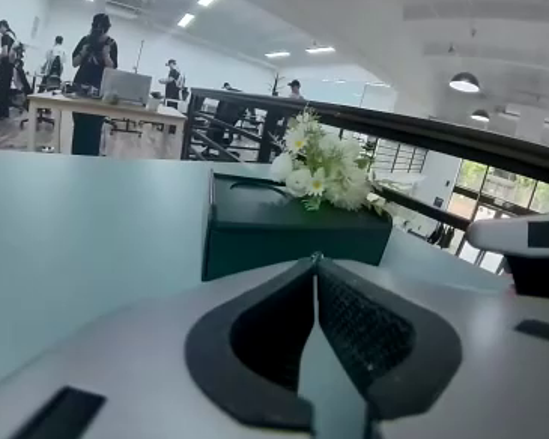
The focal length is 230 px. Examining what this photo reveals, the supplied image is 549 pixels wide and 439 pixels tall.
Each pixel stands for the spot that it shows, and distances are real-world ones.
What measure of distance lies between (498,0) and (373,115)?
12.928ft

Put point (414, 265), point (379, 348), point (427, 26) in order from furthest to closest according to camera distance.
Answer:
point (427, 26), point (414, 265), point (379, 348)

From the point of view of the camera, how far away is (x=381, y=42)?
2789 millimetres

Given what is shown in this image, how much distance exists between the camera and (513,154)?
312 millimetres

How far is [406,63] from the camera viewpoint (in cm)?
334.2

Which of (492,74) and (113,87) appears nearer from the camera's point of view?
(113,87)

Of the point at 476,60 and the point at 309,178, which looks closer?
the point at 309,178

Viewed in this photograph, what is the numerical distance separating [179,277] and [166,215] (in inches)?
5.18

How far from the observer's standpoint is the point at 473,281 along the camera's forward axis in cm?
29.7

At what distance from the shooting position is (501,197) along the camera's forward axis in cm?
400.3

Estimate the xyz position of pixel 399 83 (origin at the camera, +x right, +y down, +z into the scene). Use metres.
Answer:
(2.499, -2.642, 3.545)

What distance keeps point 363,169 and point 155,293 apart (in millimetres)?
282

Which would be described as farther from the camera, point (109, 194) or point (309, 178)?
point (109, 194)

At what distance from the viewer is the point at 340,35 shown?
2.416 meters

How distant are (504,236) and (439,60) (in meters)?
5.527

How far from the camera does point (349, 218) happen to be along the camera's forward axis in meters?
0.290

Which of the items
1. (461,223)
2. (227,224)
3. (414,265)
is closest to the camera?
(227,224)

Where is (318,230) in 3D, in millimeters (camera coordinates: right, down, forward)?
(48, 14, 257)

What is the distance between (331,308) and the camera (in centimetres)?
9.9

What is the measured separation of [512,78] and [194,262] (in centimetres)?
596.0

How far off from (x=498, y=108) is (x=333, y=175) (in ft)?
20.960

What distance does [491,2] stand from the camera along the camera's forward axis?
4.457 feet

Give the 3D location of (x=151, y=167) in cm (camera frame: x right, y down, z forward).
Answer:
(-28.2, -10.4, 48.7)
